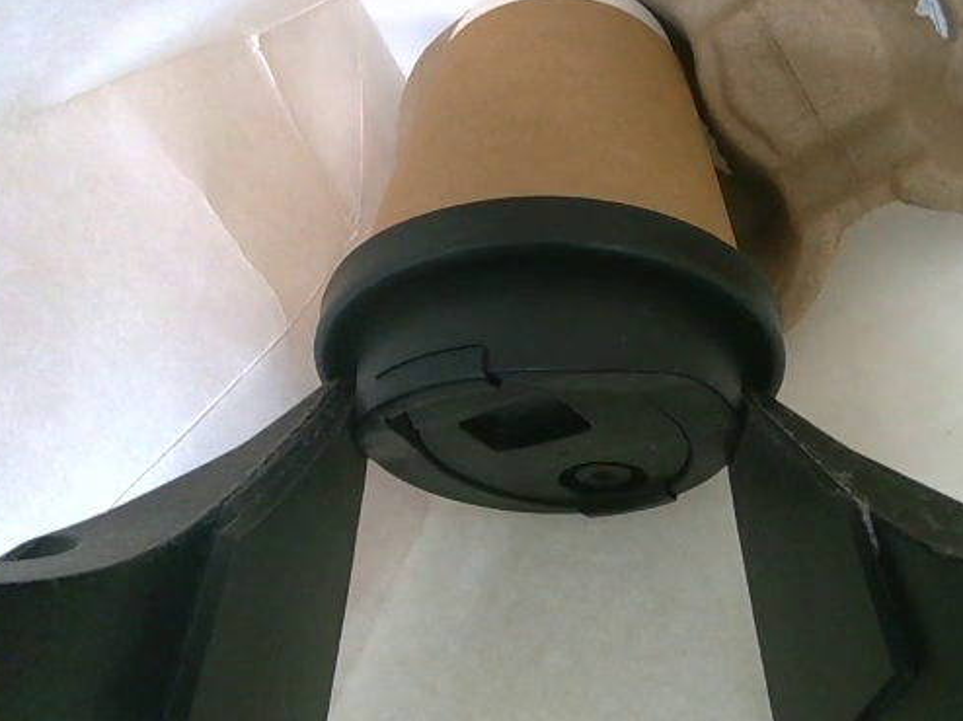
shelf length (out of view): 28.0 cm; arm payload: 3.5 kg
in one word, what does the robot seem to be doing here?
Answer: grasping
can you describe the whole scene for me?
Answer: a brown paper cup with a black plastic lid sits between two dark gripper fingers, with the lid facing the camera. there's pale, creased paper around it, and a piece of molded brown cardboard, maybe a drink carrier, at the upper right.
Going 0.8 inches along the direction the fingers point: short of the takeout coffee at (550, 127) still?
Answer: Yep.
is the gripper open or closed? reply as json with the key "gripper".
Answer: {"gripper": "open"}
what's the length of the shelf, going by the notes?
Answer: 28.0 cm
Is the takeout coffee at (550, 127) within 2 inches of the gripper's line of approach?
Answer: Yep.
